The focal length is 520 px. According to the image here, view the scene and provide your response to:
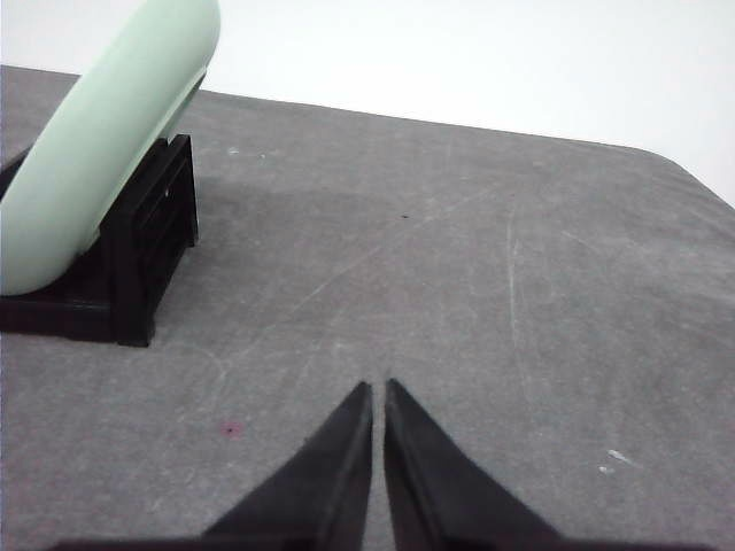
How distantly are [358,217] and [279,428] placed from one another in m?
0.230

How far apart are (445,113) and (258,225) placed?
1.229ft

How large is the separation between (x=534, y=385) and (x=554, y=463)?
5.3cm

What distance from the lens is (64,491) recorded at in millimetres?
210

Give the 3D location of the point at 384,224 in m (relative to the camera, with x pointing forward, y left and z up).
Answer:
(0.439, -0.006, 0.042)

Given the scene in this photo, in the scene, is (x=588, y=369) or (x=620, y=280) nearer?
(x=588, y=369)

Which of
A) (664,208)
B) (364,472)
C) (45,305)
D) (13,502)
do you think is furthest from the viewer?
(664,208)

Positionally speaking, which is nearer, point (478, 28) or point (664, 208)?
point (664, 208)

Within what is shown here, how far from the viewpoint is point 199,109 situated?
0.608 meters

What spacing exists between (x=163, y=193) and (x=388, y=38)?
445mm

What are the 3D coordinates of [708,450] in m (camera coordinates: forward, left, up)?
(0.277, -0.176, -0.094)

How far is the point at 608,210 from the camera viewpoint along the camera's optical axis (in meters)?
0.528

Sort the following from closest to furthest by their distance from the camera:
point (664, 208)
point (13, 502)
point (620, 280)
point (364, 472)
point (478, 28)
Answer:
point (364, 472), point (13, 502), point (620, 280), point (664, 208), point (478, 28)

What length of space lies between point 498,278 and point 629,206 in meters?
0.243

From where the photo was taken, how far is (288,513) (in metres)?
0.071

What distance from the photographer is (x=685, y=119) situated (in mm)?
688

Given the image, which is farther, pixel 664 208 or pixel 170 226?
pixel 664 208

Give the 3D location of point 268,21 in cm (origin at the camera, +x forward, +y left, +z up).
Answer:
(62.7, 13.1, 30.4)

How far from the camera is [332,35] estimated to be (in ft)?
2.084

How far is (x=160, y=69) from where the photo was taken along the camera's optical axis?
212 millimetres

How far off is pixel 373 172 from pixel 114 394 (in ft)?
1.117

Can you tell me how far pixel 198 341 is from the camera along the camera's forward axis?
0.292 m

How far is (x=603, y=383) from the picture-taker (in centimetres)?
31.0
